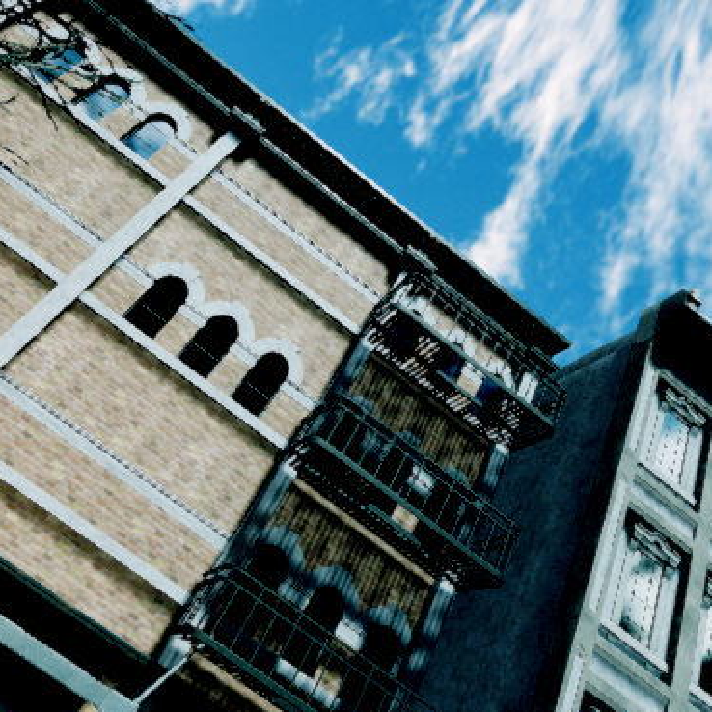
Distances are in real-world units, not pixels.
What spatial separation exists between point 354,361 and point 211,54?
620cm

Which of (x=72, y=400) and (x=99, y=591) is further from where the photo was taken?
(x=72, y=400)

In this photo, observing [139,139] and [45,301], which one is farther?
[139,139]

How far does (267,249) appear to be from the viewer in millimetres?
10431

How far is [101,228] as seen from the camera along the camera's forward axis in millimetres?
9200

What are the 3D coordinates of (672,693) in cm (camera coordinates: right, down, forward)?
(454, 487, 921)

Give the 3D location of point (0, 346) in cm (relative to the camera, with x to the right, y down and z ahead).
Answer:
(-462, -12, 774)

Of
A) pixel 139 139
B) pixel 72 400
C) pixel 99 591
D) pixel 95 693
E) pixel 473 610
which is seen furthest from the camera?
pixel 473 610

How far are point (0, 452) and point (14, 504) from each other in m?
0.68

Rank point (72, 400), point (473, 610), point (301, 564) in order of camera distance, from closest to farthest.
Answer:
point (72, 400) → point (301, 564) → point (473, 610)

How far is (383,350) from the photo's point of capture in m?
10.4

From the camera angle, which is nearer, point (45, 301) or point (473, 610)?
point (45, 301)

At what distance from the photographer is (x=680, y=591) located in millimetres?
10243

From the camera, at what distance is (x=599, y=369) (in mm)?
13452

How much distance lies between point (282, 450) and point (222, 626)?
249 cm

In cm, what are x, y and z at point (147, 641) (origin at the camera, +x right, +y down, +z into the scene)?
(-254, 347, 736)

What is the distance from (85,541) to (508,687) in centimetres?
649

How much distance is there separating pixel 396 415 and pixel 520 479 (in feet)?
14.0

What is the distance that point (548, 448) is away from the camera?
13.0 metres

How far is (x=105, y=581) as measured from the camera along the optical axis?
7394 mm

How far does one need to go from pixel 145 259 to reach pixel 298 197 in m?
3.19

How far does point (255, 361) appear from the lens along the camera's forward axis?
948 cm

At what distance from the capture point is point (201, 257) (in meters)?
9.79
